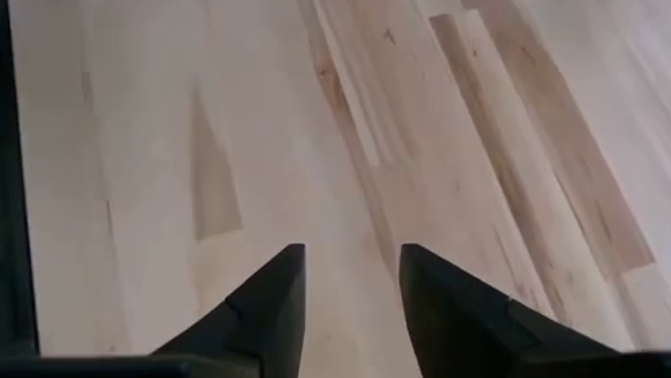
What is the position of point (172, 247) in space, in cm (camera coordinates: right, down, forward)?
(-10.4, 3.7, 27.5)

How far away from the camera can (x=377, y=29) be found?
1.131 ft

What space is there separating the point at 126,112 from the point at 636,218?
1.210 feet

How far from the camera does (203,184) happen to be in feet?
0.951

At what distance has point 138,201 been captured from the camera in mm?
281

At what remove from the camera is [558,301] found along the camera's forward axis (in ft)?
0.966

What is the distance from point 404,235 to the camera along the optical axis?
0.971 feet

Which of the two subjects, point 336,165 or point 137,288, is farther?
point 336,165

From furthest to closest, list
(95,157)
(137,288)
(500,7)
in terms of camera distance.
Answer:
(500,7) → (95,157) → (137,288)

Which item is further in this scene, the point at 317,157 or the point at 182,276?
the point at 317,157

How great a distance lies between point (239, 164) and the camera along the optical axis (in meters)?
0.298

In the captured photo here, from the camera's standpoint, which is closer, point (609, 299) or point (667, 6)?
point (609, 299)

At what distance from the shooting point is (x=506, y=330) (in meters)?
0.065

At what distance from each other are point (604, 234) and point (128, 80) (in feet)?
1.158

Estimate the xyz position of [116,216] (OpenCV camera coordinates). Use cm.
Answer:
(-14.2, 1.8, 27.6)

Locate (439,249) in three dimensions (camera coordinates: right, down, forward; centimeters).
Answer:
(6.9, 4.0, 29.6)

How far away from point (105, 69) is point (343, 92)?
17.3cm

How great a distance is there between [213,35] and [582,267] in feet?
1.018

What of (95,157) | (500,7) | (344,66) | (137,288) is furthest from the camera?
(500,7)

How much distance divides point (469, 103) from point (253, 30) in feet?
0.567

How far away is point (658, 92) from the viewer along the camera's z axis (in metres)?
0.357

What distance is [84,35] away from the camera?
1.026ft

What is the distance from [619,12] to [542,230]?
0.215 m
